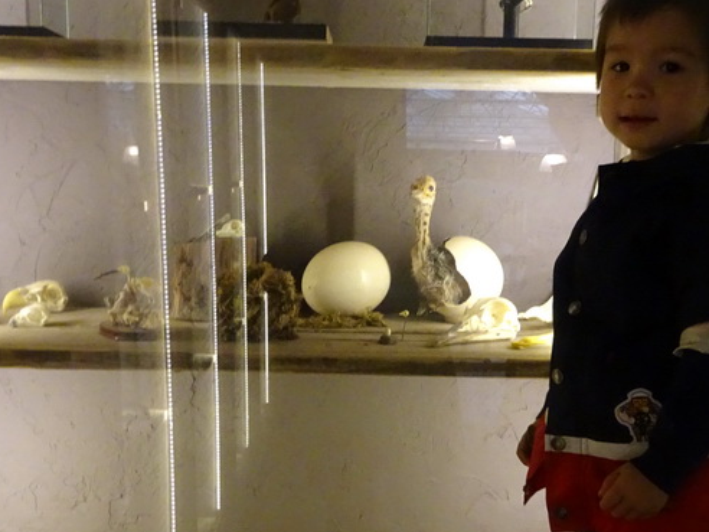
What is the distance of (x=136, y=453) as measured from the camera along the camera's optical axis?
1.53 meters

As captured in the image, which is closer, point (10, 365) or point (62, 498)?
point (10, 365)

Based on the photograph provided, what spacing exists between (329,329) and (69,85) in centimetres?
53

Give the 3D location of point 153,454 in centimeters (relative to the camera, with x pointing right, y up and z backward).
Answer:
(-31, -29, -150)

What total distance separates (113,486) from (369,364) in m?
0.54

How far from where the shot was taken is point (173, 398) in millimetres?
1431

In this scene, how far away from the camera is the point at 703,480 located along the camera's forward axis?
103cm

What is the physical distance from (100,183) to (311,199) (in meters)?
0.32

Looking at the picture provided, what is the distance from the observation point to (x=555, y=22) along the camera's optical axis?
4.41 feet

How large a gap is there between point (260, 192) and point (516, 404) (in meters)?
0.53

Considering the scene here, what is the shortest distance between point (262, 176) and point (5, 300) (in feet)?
1.54

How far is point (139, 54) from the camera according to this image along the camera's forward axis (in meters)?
1.37

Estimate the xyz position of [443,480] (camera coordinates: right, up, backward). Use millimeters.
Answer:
(146, -354, -1603)

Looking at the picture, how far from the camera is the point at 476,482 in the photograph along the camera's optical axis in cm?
160

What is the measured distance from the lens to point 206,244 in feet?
4.54

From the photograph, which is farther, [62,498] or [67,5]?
[62,498]

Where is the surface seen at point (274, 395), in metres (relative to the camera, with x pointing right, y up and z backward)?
(-0.12, -0.20, -1.52)

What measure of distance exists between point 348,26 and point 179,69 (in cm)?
29

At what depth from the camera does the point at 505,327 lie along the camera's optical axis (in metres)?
1.40

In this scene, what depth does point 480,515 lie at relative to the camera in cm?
161
